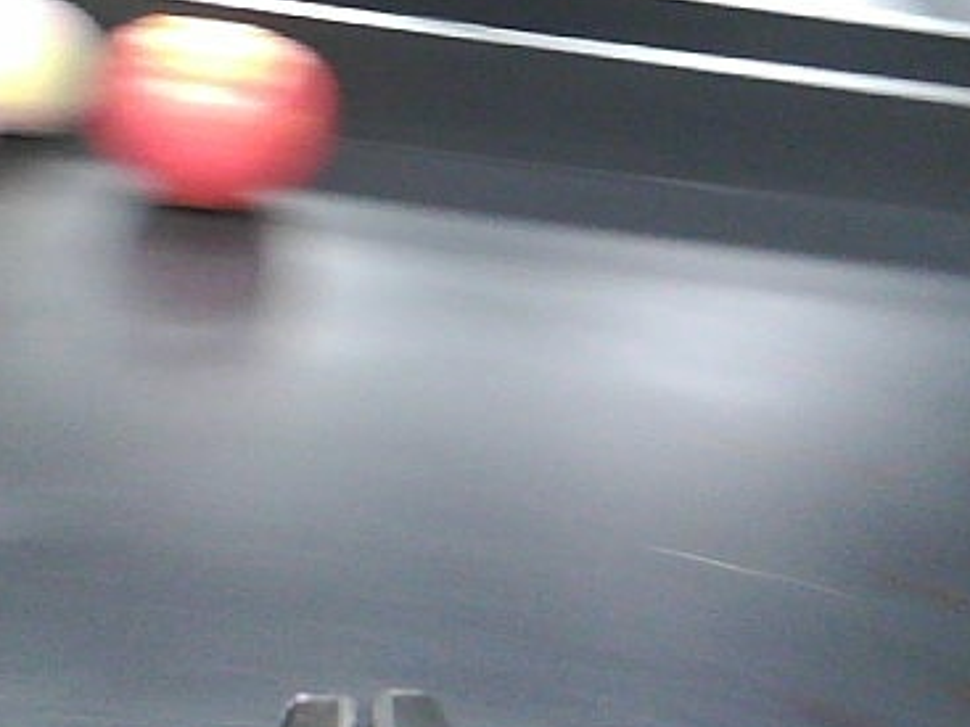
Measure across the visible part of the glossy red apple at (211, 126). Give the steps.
True span ~ 9.6 cm
Edges: (201, 207), (225, 21)
Span in pixels = sqrt((225 - 201)**2 + (207 - 21)**2) = 188 px
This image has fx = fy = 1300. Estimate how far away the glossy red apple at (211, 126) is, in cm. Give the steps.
Depth = focal length * true span / span in pixels = 1300 * 9.6 / 188 = 66.4 cm
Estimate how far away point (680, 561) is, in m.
0.513
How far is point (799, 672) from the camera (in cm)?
46.9
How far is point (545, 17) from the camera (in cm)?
86.6
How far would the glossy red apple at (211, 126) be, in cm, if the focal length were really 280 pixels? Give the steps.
Depth = focal length * true span / span in pixels = 280 * 9.6 / 188 = 14.3 cm
